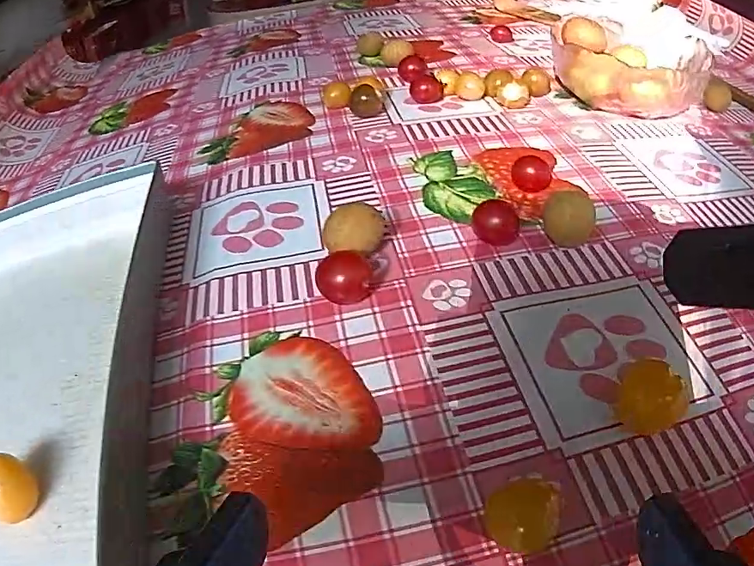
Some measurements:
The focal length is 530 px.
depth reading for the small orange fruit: 0.138 metres
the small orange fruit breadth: 0.022 metres
